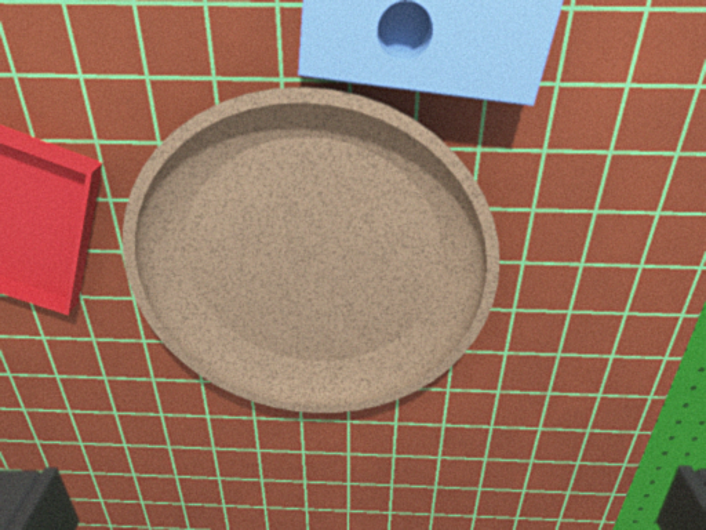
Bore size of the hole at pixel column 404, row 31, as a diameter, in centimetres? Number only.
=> 1.8
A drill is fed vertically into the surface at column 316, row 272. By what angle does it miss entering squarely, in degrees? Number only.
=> 0
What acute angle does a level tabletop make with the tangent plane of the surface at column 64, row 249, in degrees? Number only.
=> 0
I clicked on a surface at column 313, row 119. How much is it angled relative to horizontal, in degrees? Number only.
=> 26
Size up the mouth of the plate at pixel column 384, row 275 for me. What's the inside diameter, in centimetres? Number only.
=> 14.6
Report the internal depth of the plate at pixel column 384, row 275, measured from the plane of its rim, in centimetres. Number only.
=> 1.3
